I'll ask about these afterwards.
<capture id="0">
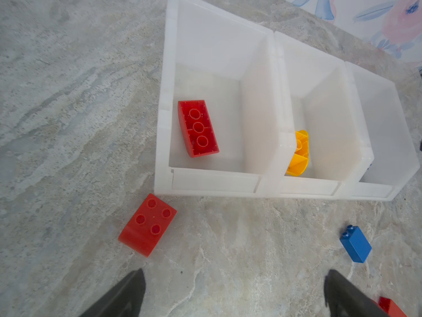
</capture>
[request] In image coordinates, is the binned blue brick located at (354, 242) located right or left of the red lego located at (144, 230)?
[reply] right
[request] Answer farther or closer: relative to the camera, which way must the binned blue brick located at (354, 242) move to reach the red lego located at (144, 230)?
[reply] closer
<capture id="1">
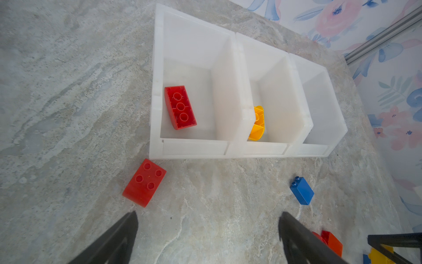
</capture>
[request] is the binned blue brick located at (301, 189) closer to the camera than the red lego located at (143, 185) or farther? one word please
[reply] farther
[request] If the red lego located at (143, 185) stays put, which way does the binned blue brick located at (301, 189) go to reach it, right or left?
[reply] left
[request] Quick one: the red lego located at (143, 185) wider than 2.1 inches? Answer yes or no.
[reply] no
